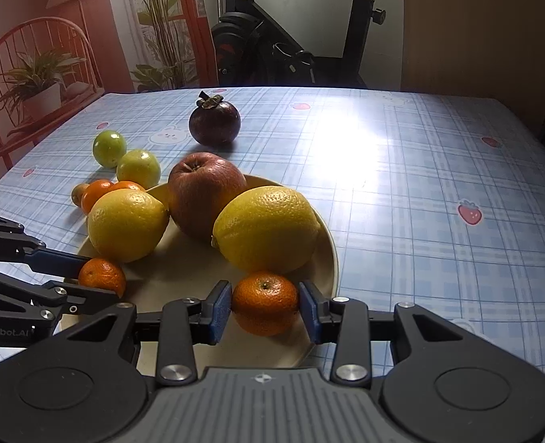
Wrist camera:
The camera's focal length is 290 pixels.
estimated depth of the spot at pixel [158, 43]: 93 cm
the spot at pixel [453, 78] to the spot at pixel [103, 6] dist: 106 cm
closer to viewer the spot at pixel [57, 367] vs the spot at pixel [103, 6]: the spot at pixel [57, 367]
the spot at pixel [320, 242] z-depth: 19 cm
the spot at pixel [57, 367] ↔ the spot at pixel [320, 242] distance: 16 cm
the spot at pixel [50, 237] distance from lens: 26 cm
